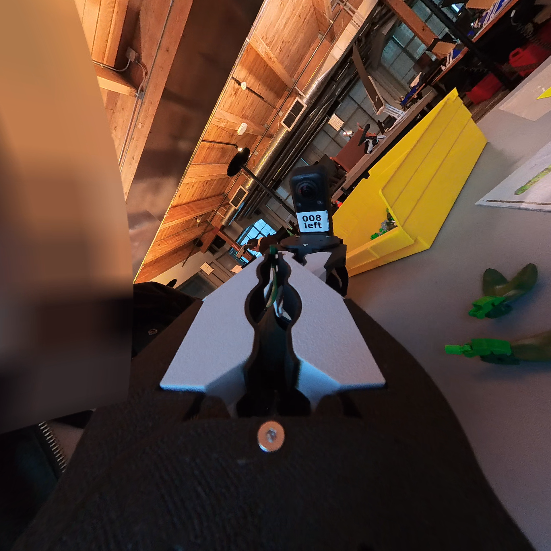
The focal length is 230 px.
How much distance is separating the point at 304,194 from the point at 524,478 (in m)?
0.262

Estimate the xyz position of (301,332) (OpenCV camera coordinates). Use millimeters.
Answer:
(9, 20, 81)

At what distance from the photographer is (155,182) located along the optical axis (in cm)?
360.8

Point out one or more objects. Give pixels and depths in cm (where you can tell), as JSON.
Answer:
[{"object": "thin dark green lego leaf", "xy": [273, 280]}, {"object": "table", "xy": [448, 386], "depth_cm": 15.8}, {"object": "printed sheet", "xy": [530, 184], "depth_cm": 23.0}, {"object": "yellow bin", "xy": [417, 184], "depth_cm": 30.3}]

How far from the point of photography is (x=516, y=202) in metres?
0.228

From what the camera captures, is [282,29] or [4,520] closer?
[4,520]

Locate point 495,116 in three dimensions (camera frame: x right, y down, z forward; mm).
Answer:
(420, -304, 441)

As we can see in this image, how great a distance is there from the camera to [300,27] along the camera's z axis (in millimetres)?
4669

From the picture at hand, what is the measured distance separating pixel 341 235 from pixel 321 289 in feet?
1.395

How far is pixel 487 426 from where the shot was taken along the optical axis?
0.126 m

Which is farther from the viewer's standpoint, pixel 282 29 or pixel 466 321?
pixel 282 29

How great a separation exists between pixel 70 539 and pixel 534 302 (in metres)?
0.233

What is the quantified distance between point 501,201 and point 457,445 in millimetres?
303

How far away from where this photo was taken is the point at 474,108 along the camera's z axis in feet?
11.103

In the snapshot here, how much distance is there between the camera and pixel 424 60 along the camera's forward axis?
4.918 m

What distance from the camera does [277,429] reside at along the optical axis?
0.171ft

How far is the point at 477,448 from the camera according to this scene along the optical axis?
122mm

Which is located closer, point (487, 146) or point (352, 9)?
point (487, 146)
